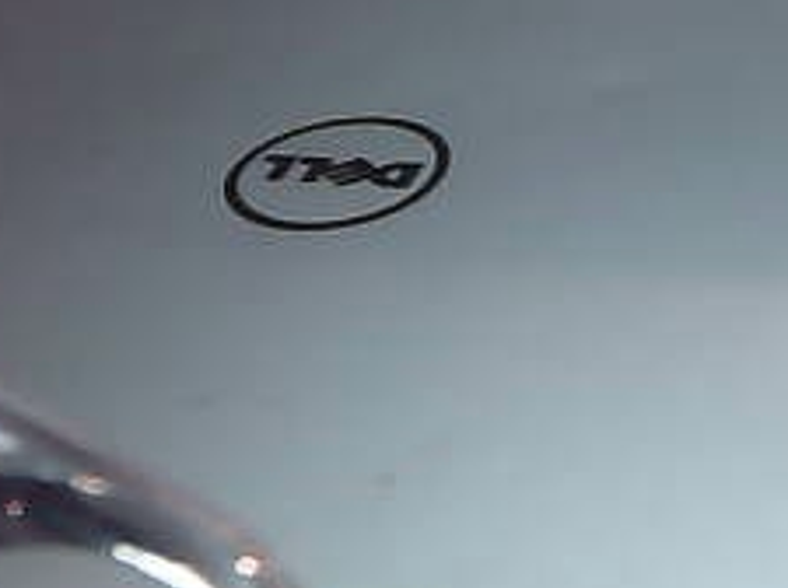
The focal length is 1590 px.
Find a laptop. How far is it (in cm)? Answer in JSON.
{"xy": [775, 372], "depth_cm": 22.1}
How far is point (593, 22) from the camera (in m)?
0.32
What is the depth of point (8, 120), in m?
0.31
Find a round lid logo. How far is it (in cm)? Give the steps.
Position in the image: (334, 173)
Edges: (224, 189), (446, 157)
Size in the image = √((446 − 224)² + (189 − 157)²) = 224 px
Real size ≈ 3.9 cm
Distance = focal length × real size / size in the image = 1590 × 3.9 / 224 = 27.7 cm
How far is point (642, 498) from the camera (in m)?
0.20
